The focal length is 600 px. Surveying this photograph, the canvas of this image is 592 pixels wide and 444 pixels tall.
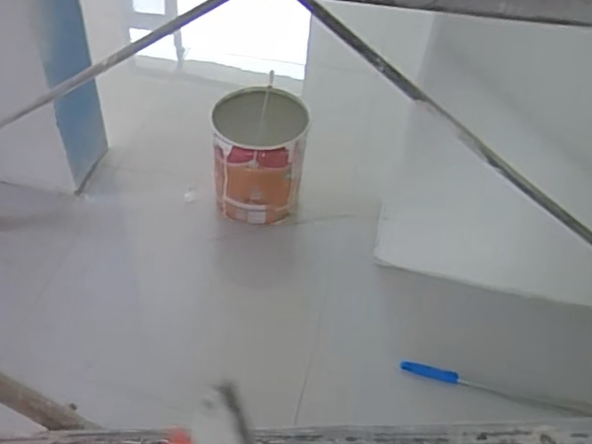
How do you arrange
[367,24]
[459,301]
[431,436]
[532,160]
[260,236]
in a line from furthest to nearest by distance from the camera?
[260,236] > [459,301] > [532,160] > [367,24] > [431,436]

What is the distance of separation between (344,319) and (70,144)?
1.046 m

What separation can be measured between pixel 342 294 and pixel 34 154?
1.102 metres

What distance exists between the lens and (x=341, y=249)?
1.958 meters

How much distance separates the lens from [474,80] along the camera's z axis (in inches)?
60.54

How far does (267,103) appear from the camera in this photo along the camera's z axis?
1.854m

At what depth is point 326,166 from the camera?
239.5cm

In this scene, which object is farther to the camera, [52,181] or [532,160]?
[52,181]

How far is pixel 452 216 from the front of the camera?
181.0cm

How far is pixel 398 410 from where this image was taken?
5.577 ft

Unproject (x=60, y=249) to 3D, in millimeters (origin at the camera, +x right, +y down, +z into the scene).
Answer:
(-807, 95, 1963)

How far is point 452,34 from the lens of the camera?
145.2 centimetres

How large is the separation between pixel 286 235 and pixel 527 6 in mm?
1459

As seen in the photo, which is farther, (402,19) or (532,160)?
(532,160)

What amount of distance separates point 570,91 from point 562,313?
1.898ft

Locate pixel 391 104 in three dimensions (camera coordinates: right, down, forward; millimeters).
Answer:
(353, -445, 2403)

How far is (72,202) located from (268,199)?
0.695 meters

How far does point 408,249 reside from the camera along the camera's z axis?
188.4 centimetres

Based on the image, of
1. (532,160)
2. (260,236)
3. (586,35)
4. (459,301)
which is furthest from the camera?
(260,236)

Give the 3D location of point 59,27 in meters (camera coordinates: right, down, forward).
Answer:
(-0.664, -0.548, 1.636)

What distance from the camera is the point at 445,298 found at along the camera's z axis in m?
1.822

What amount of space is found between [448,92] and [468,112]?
0.247ft

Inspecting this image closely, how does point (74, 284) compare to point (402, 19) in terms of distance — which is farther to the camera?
point (74, 284)
